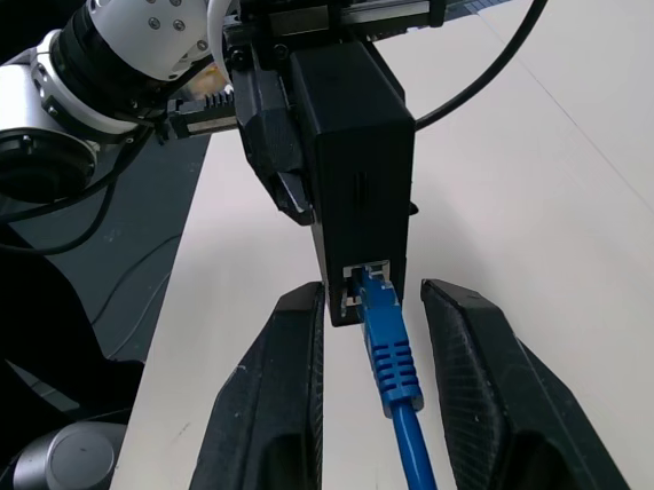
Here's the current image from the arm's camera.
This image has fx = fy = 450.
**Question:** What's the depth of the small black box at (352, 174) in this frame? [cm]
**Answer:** ~10 cm

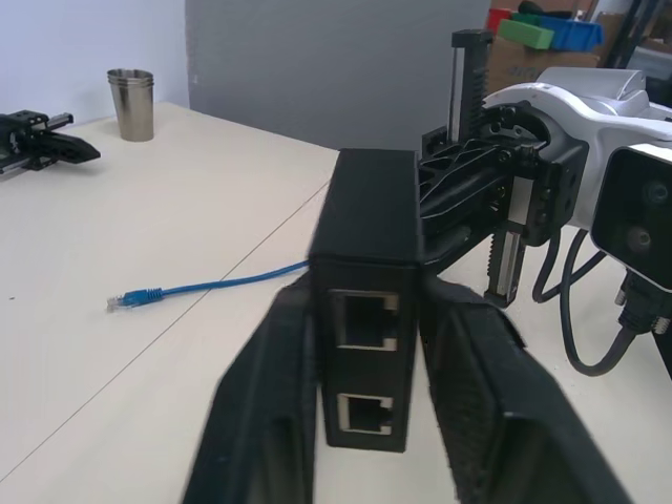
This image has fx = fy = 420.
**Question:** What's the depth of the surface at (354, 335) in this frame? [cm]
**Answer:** ~8 cm

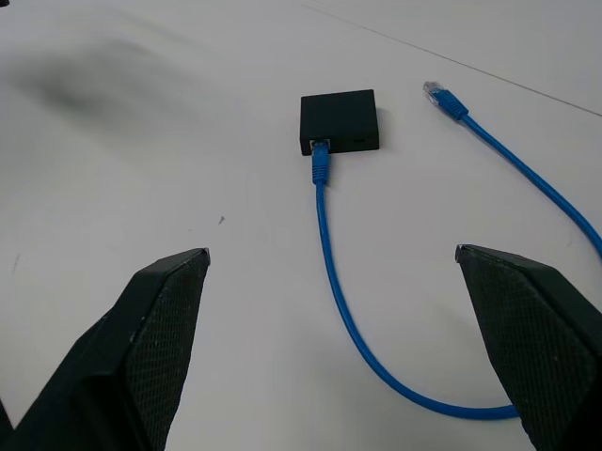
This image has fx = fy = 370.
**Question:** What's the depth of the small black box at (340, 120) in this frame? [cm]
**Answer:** ~25 cm

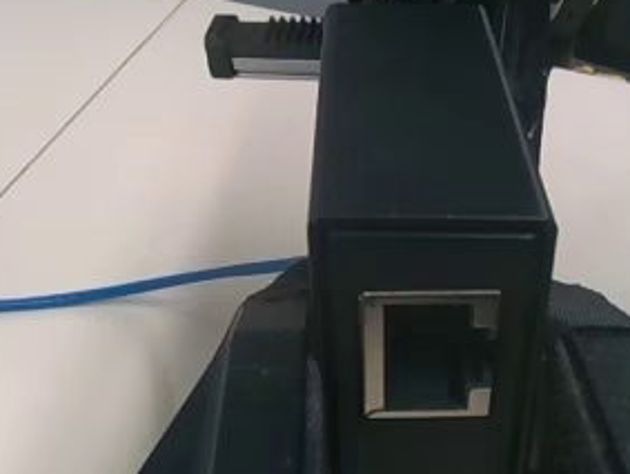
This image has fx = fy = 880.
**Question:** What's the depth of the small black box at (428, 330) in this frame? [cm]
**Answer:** ~7 cm

